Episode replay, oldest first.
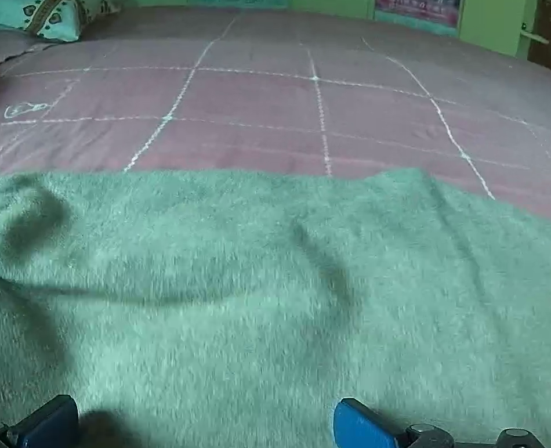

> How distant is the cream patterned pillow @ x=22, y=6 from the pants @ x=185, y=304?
Close to 31.5 inches.
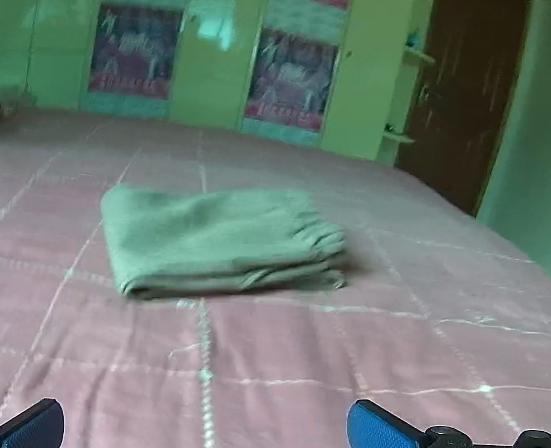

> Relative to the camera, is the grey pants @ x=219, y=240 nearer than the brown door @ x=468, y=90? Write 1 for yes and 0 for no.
1
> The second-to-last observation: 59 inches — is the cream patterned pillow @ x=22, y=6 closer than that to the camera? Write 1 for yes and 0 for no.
1
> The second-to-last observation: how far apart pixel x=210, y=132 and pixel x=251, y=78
About 6.7 inches.
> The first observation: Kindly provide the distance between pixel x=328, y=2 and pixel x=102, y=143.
The distance is about 64.1 inches.
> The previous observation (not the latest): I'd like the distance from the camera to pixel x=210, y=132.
The camera is 14.9 inches from pixel x=210, y=132.
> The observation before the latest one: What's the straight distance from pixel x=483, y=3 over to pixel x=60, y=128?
76.3 inches
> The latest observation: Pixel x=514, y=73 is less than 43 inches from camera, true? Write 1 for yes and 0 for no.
0
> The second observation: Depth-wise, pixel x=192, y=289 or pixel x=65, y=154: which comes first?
It's pixel x=192, y=289.
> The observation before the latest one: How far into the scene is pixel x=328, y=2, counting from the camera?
Its depth is about 65.7 inches.
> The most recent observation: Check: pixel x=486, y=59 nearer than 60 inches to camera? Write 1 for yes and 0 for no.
0
